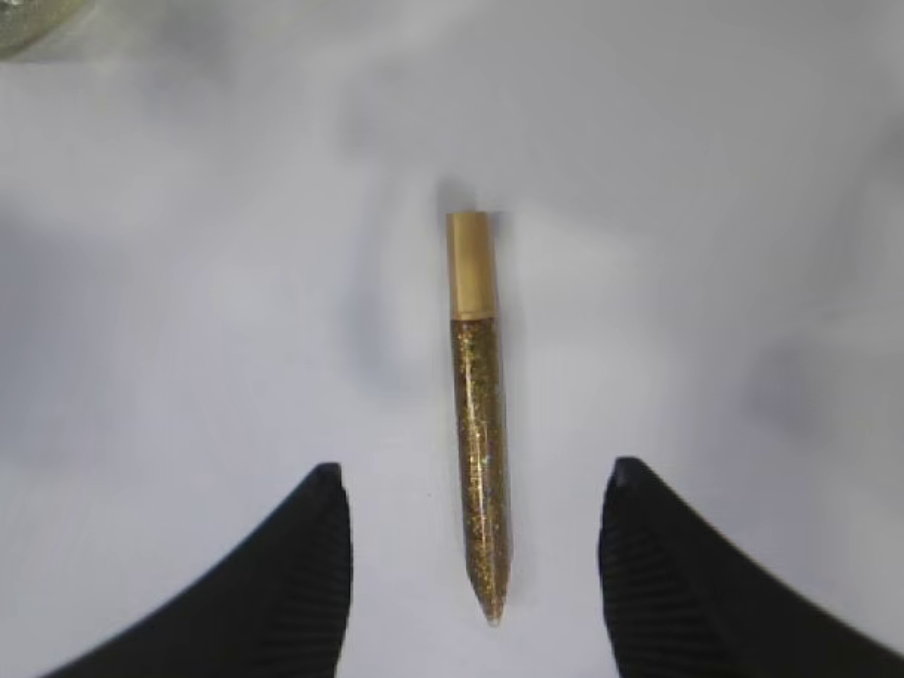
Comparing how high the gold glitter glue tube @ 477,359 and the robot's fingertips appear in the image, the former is higher.
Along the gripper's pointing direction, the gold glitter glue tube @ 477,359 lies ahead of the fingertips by 95 millimetres.
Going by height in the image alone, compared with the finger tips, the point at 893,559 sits lower.
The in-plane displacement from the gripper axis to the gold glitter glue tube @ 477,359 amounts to 3 millimetres right and 26 millimetres down.
